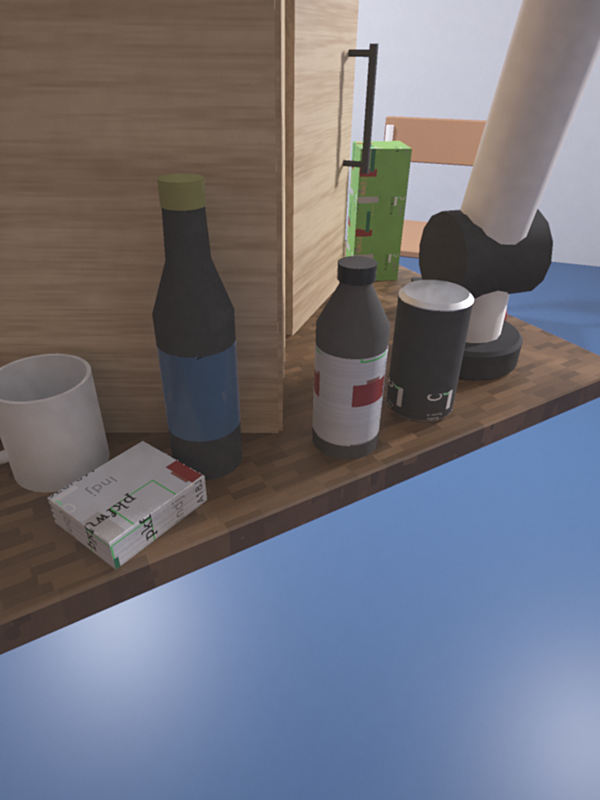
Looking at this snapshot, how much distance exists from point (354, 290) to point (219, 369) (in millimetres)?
117

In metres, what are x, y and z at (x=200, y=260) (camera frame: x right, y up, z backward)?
(-0.068, 0.095, -0.373)

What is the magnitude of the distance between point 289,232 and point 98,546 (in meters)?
0.394

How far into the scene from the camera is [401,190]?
782 millimetres

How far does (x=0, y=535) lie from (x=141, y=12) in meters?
0.365

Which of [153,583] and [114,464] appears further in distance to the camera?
[114,464]

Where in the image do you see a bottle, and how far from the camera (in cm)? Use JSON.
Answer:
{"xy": [350, 363], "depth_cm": 42.9}

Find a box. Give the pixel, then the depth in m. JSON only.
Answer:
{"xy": [128, 502], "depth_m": 0.394}

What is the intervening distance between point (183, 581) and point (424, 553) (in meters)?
0.599

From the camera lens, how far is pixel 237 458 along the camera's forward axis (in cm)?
46.6

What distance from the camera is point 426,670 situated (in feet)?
3.687

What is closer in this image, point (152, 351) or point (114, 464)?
point (114, 464)

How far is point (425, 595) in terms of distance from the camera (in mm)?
1278

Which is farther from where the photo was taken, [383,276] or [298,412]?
[383,276]

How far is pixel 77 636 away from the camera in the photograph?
46.40 inches

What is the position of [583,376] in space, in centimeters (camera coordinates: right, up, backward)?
(31.5, 2.6, -60.9)

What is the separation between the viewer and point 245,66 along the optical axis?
13.96 inches

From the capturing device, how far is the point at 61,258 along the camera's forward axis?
0.421 metres

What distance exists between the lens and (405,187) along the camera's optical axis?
2.560 feet
